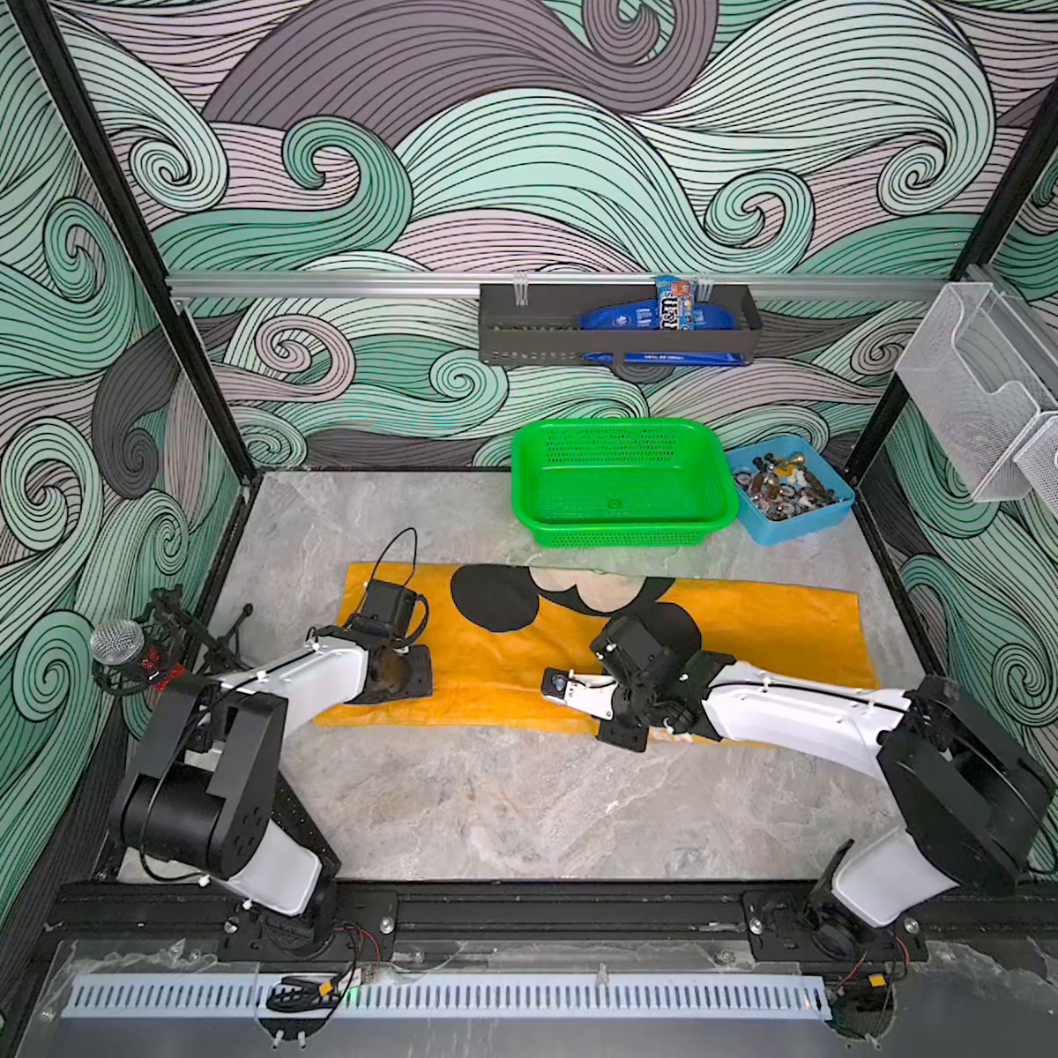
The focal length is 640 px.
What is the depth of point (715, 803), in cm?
84.3
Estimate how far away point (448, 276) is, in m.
0.971
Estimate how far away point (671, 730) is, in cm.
64.2
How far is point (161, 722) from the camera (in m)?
0.473
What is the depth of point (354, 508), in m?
1.185
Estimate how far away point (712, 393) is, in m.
1.158
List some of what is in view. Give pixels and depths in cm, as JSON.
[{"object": "blue snack packet", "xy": [676, 305], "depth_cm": 91.5}, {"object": "blue bin of small parts", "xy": [786, 488], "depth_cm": 119.9}, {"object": "white slotted cable duct", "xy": [798, 997], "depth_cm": 70.8}]
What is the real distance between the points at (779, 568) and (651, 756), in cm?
41.6
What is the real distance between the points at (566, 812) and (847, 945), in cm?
33.4
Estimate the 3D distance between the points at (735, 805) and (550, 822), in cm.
24.4
